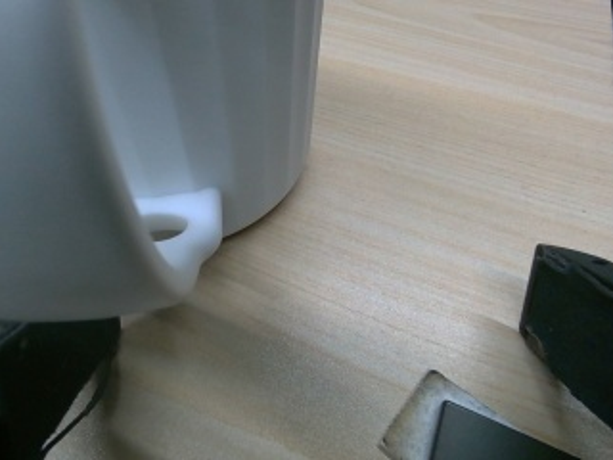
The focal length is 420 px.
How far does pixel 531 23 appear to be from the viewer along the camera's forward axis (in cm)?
19.7

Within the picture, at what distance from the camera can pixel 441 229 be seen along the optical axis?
120 mm

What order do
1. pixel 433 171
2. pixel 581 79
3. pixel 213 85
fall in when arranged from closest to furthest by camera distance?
pixel 213 85, pixel 433 171, pixel 581 79

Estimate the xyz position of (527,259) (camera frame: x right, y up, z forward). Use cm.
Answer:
(5.9, -0.8, 11.5)

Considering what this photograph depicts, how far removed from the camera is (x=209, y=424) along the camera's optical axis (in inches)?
3.36

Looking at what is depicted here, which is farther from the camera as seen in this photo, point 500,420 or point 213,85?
point 500,420

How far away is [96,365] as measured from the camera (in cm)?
8.1

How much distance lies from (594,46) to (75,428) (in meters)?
0.233

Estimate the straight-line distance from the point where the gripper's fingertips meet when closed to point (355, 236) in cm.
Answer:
1.3

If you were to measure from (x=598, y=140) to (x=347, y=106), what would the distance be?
86 millimetres

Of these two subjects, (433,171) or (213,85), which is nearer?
(213,85)

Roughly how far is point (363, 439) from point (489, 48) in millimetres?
167

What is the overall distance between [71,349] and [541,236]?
119 mm

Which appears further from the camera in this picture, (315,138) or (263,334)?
(315,138)

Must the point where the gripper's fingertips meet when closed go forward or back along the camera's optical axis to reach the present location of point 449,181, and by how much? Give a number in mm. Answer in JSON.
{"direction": "forward", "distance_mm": 19}

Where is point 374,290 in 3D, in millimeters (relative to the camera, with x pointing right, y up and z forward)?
(17, -15, 107)

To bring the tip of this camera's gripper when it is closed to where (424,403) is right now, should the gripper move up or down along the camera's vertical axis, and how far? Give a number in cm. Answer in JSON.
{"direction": "down", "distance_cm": 3.1}

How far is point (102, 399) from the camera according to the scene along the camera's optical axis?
0.285 feet

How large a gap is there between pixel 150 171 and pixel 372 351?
0.063m

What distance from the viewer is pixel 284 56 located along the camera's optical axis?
7.0 centimetres

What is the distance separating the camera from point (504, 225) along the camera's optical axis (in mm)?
122

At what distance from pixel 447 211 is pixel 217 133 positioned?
0.073m

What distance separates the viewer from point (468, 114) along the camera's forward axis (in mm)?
153

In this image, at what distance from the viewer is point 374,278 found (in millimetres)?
109

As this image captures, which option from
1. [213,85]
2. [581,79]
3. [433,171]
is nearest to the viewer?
[213,85]

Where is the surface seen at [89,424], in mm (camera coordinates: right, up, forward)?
(-45, -40, 83)

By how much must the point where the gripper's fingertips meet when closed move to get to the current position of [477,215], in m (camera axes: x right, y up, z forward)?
(0.048, 0.011, 0.011)
